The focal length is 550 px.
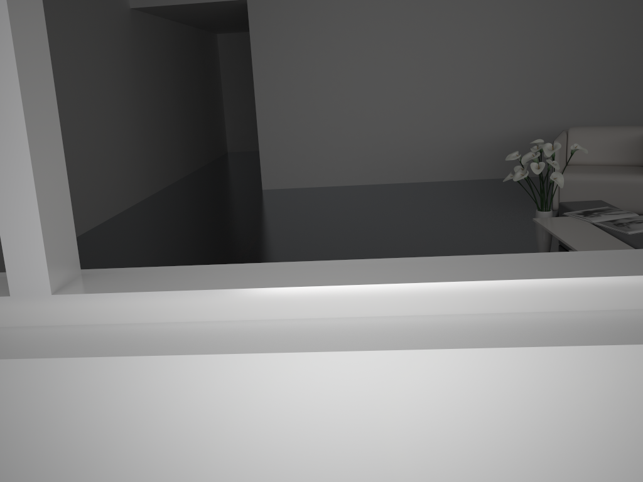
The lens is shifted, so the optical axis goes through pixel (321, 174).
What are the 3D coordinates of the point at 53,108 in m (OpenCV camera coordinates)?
(-0.51, -0.13, 1.05)

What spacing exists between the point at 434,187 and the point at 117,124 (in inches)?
142

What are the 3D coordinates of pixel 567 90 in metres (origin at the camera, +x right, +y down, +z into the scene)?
(2.83, -0.97, 6.35)

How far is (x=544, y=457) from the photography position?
134 cm

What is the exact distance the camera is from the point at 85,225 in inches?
207

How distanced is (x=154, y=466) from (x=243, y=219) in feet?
13.0

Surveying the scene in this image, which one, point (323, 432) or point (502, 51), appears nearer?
point (323, 432)

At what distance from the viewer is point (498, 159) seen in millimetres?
6544

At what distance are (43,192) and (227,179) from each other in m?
6.79

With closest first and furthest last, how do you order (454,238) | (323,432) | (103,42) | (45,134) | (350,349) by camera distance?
(350,349)
(45,134)
(323,432)
(454,238)
(103,42)

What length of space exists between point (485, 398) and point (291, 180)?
5.51m

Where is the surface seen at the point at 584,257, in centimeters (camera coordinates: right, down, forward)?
(49, 16, 103)

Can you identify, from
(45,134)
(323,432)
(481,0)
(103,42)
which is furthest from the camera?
(481,0)

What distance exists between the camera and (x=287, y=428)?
138 centimetres

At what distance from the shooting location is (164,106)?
7.53 metres

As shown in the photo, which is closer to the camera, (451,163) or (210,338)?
(210,338)

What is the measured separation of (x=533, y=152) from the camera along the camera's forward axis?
3650mm

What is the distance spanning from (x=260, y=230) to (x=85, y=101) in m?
2.17

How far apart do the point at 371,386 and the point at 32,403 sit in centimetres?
87

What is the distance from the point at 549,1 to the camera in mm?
6197

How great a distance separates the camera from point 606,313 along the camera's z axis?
3.06ft

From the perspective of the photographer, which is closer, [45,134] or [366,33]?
[45,134]

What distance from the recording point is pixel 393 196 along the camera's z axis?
235 inches
